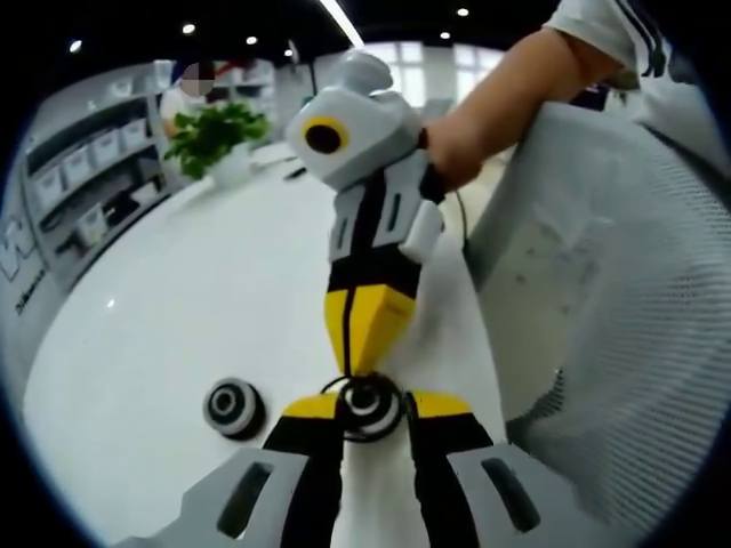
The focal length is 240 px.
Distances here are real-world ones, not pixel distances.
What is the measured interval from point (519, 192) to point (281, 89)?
15.847 feet

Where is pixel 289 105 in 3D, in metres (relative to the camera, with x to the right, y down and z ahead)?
(-1.480, -3.153, 3.363)

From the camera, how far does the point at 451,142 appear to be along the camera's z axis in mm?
155

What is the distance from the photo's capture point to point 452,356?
6.10 inches

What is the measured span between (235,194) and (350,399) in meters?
0.632

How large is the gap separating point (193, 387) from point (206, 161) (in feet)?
2.236

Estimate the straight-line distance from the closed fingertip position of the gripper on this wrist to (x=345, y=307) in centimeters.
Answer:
4.9

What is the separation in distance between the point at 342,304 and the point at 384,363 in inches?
2.22

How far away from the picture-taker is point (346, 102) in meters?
0.106

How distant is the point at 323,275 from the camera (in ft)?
0.773

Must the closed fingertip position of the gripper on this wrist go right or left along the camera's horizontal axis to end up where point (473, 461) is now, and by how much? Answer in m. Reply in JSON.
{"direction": "right", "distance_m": 0.025}

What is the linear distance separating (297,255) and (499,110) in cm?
26.0

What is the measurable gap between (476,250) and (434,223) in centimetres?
15.7

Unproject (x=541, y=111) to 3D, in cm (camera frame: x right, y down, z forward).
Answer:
(15.8, -15.7, 14.1)

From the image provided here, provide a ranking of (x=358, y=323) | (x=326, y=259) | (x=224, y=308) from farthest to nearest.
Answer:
(x=326, y=259), (x=224, y=308), (x=358, y=323)

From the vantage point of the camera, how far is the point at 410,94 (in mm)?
3386

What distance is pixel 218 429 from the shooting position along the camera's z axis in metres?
0.103

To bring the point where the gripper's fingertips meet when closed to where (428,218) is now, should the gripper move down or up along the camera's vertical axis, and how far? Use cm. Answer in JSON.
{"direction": "up", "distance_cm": 8.9}

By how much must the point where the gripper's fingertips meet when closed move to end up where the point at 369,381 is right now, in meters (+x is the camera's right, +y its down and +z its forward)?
(-0.005, -0.003, 0.008)

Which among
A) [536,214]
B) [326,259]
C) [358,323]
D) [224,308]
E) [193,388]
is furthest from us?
[326,259]

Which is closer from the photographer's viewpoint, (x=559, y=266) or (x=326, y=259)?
(x=559, y=266)

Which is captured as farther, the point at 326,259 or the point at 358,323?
the point at 326,259

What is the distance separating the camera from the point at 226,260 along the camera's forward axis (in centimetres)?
28.2

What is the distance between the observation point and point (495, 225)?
0.732 ft

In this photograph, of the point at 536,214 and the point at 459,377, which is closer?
the point at 459,377

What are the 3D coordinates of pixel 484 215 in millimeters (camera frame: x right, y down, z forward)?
(122, -70, 236)

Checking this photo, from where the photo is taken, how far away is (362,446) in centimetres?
11.4
